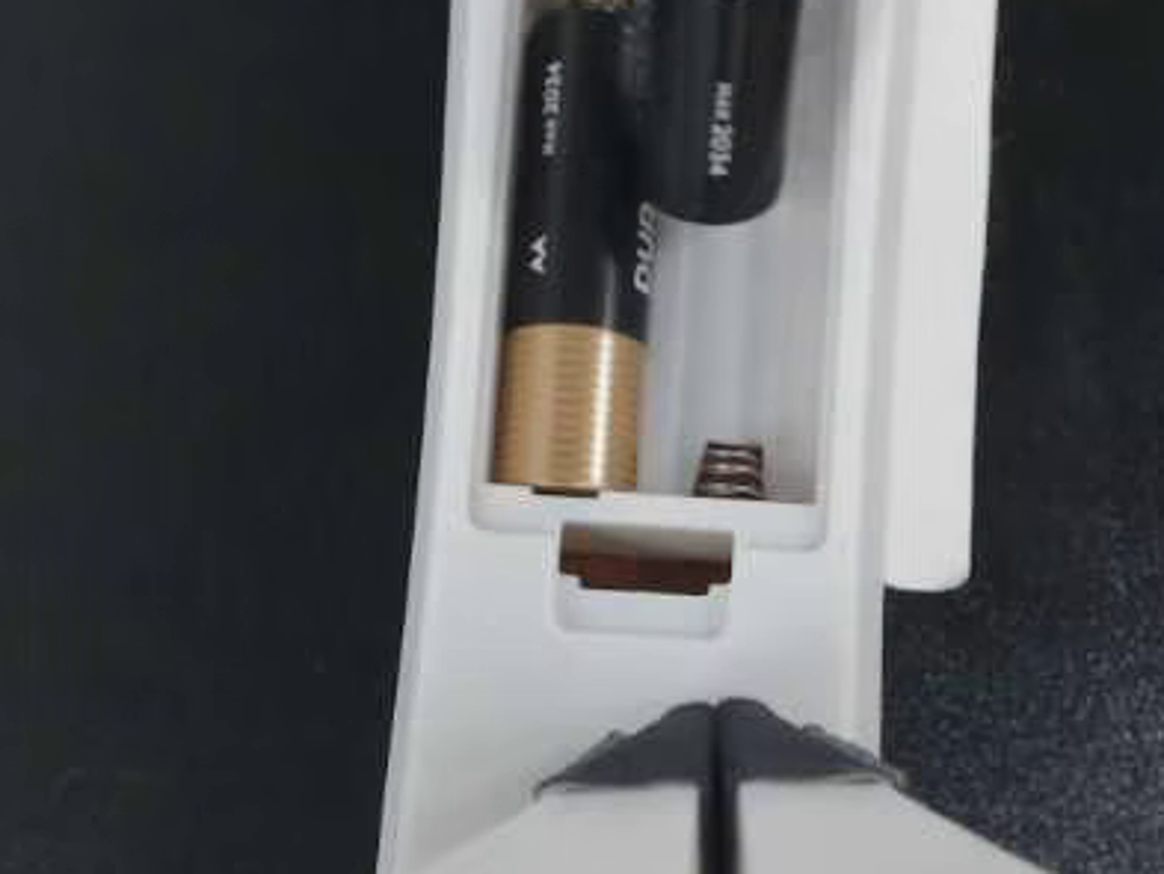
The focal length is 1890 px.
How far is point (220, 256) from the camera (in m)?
0.198
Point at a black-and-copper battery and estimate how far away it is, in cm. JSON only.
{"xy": [582, 256], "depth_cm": 17.5}
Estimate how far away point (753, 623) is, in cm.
16.9
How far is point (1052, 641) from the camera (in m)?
0.194
